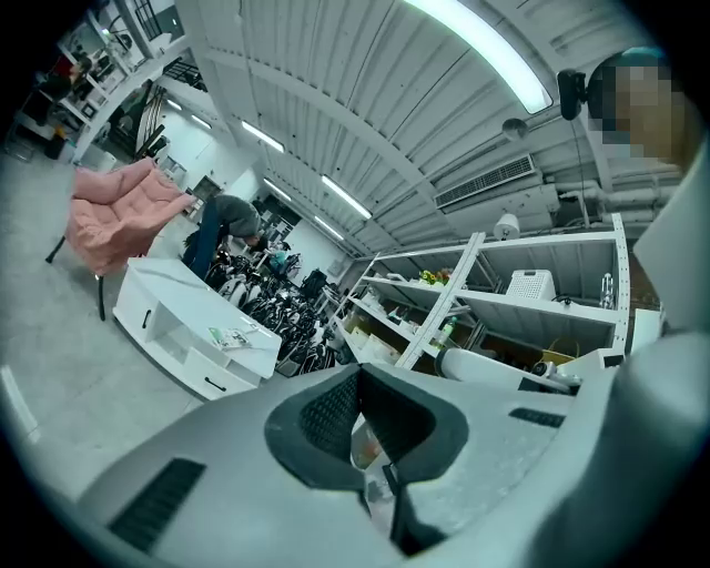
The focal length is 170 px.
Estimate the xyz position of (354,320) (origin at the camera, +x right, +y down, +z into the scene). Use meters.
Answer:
(-0.019, 0.505, 2.191)

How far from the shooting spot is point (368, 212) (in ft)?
10.13

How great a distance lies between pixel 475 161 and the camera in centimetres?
136.0

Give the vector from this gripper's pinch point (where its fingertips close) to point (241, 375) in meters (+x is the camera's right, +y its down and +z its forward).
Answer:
(-0.610, 0.439, 0.604)

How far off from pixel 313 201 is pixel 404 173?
13.454ft

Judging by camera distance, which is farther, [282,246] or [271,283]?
[282,246]

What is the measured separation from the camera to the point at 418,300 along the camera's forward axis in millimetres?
1902

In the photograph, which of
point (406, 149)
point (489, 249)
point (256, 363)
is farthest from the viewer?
point (406, 149)

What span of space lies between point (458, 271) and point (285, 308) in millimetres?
2048

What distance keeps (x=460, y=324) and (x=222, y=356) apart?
1.88 metres

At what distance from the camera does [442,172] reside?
1773 millimetres

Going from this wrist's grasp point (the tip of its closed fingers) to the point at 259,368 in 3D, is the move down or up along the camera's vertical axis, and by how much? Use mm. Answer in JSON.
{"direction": "down", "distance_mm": 377}

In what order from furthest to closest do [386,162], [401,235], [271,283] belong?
1. [401,235]
2. [271,283]
3. [386,162]

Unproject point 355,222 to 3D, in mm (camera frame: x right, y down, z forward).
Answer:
(-9, -1772, 4803)

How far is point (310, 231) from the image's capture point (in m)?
5.76

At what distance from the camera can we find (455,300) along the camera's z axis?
41.46 inches

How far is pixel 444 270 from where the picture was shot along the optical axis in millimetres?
1541

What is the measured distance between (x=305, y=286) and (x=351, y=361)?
325.2 cm

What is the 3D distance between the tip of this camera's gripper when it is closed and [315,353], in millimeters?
1661

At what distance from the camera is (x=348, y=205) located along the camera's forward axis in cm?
410.3

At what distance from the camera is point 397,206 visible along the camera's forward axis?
302.9cm

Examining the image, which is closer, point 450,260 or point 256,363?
point 256,363

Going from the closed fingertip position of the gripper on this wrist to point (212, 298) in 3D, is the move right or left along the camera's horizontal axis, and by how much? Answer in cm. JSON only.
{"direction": "left", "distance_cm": 95.0}

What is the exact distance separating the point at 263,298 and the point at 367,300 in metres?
1.36

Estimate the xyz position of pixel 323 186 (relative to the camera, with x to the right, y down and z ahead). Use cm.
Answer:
(-84.0, -246.8, 395.9)

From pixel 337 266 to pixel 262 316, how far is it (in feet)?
15.16
